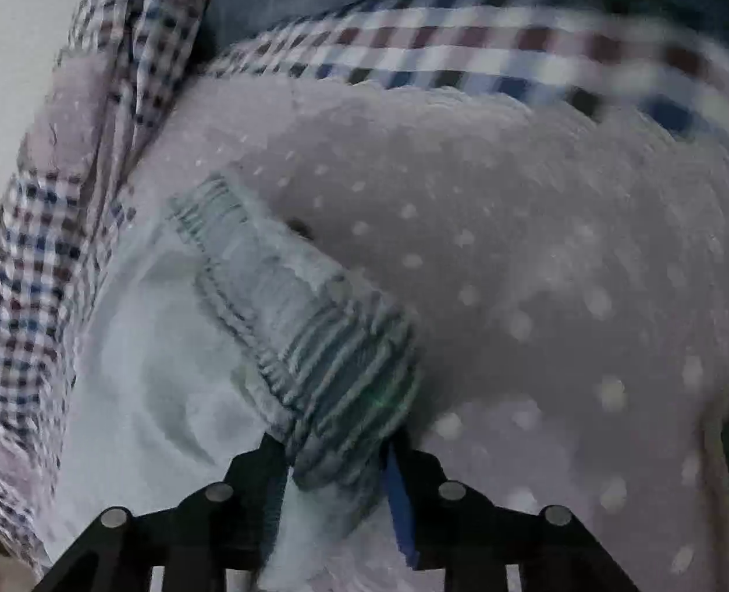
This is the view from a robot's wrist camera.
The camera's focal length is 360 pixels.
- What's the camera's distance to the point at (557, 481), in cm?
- 9.3 cm
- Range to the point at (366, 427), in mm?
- 111 mm
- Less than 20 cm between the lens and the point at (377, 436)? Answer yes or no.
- yes
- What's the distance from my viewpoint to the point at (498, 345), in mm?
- 123 mm
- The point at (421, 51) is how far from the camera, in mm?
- 213 mm
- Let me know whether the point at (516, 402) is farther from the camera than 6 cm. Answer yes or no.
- yes
